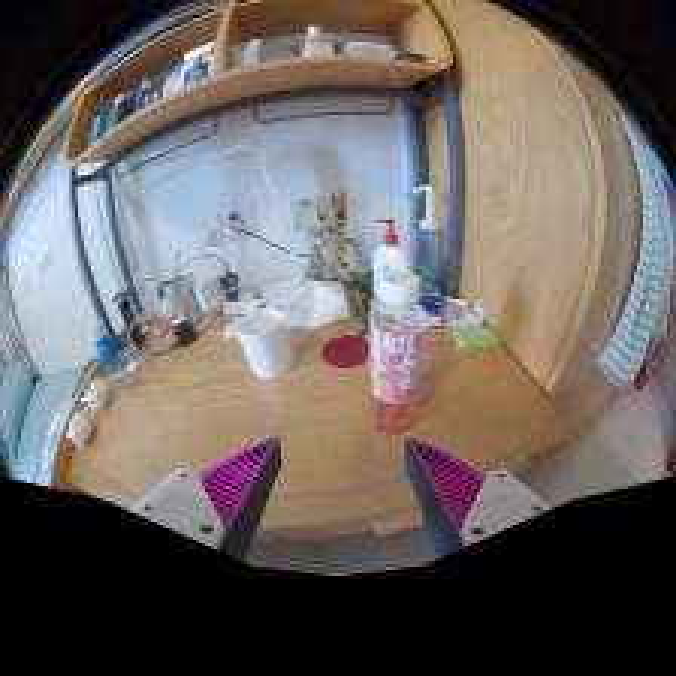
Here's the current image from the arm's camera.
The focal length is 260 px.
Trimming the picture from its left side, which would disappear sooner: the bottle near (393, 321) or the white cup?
the white cup
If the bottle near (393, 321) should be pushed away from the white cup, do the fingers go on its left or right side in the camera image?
left
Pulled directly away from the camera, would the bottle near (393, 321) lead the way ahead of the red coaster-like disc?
no
